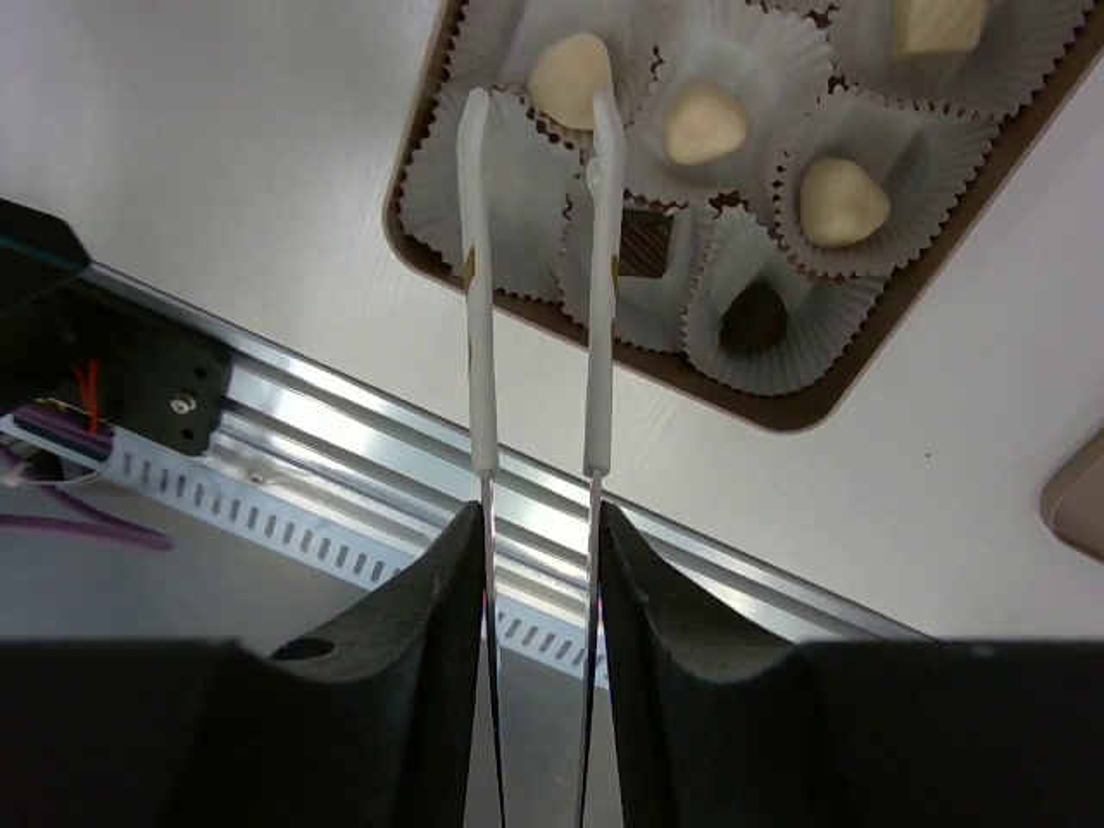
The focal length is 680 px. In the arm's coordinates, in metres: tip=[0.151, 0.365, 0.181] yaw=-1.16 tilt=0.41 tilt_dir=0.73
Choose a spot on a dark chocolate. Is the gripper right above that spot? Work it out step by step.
Dark chocolate: pixel (756, 319)
Going straight down, the gripper lands at: (589, 309)
Gap right in the image ≈ 0.068 m
Gap up in the image ≈ -0.004 m
Image right, in the arm's axes = (cos(yaw), sin(yaw)) = (cos(-1.16), sin(-1.16)) = (0.399, -0.917)
Image up, in the arm's axes = (-sin(yaw), cos(yaw)) = (0.917, 0.399)
Move = gap right × image right + gap up × image up = 0.068 × (0.399, -0.917) + (-0.004) × (0.917, 0.399) = (0.023, -0.064) m
Goal = tip + move = (0.151, 0.365) + (0.023, -0.064) = (0.174, 0.301) m
Length of the move = √(0.023² + (-0.064)²) = 0.068 m
Lined up (within 0.02 m)? 0.068 ≥ 0.02, so no
